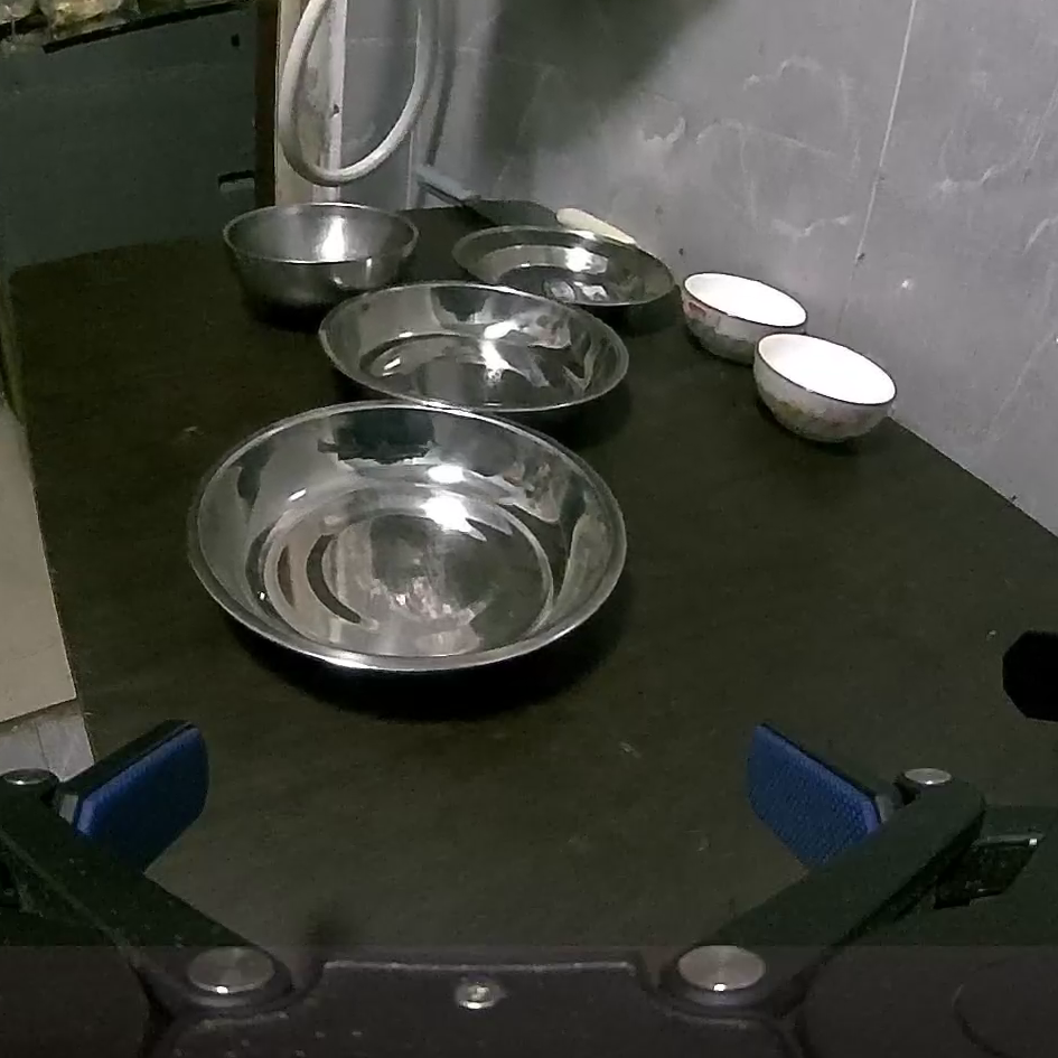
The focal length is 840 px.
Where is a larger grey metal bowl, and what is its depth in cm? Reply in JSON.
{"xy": [371, 535], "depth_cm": 32.8}
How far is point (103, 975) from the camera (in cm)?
5.2
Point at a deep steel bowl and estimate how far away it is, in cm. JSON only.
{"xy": [483, 348], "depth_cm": 49.6}
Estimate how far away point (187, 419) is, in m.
0.407
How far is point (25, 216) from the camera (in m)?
0.995
